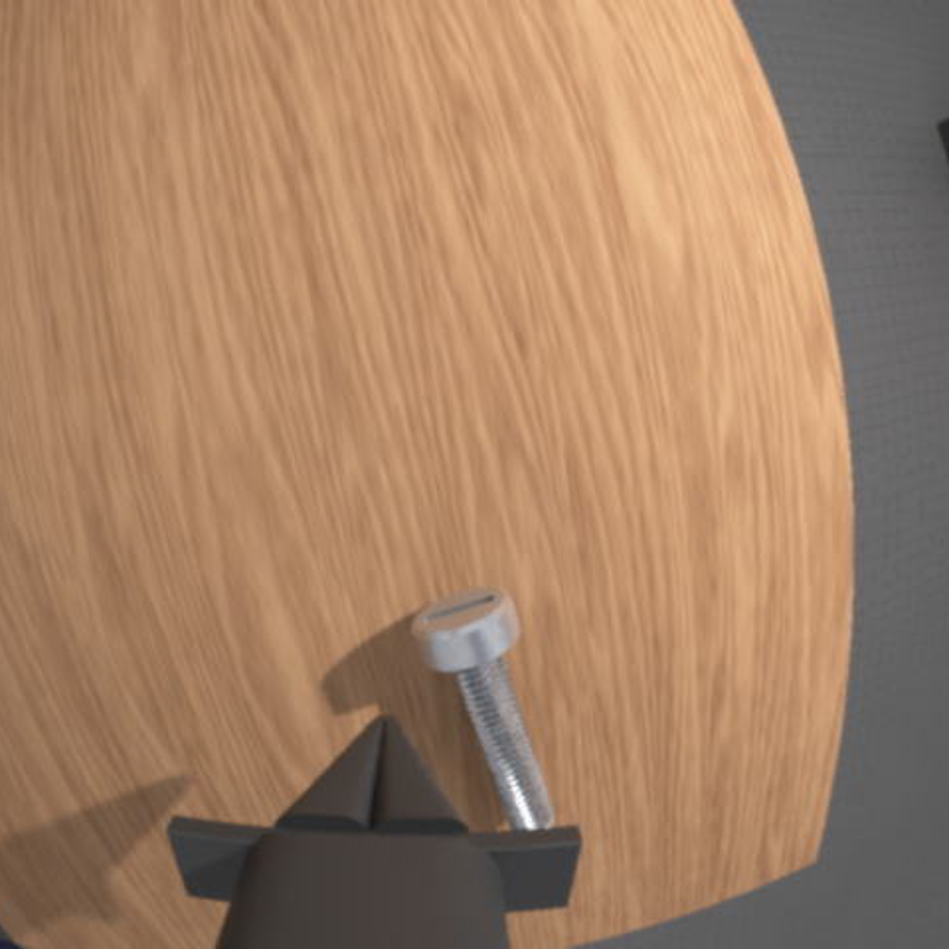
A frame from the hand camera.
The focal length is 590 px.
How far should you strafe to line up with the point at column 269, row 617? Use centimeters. Maybe 5.1 centimeters to the left.
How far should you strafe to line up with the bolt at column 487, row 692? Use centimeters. Maybe 3.5 centimeters to the right.
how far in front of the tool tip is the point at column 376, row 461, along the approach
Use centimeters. About 6.7 centimeters, forward only.
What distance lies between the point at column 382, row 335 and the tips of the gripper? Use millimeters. 134 millimeters, roughly.
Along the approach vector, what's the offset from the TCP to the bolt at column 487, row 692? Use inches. About 1.5 inches.
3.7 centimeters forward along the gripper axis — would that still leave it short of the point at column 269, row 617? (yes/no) yes
